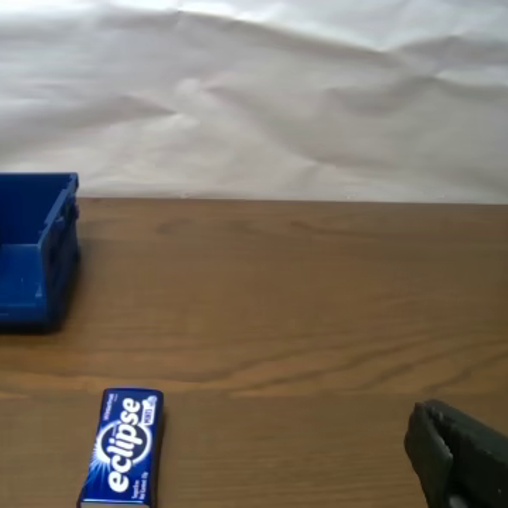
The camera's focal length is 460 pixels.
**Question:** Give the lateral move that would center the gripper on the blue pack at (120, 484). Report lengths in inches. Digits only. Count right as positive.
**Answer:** -1.7

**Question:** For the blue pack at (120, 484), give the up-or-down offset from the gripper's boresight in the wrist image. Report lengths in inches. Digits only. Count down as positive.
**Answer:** +5.7

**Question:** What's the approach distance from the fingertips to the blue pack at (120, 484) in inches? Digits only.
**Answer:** 3.2

